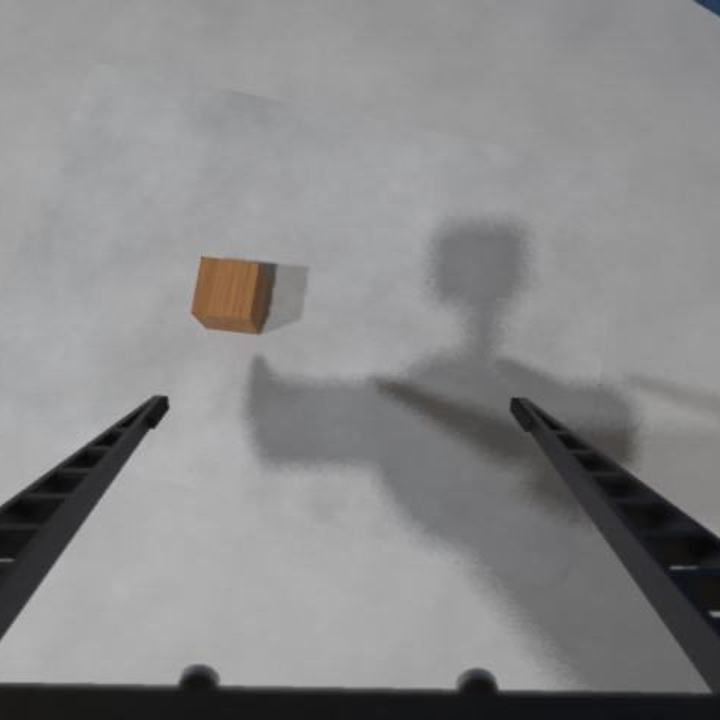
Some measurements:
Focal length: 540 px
The distance separating the cube located at <230, 296> from the fingertips is 9.9 centimeters.
The distance separating the spot at pixel <507, 339> from the fingertips is 13.0 centimeters.
The distance separating the spot at pixel <461, 12> from the fingertips is 26.4 centimeters.
The distance separating the spot at pixel <575, 89> from the fingertips is 24.4 centimeters.
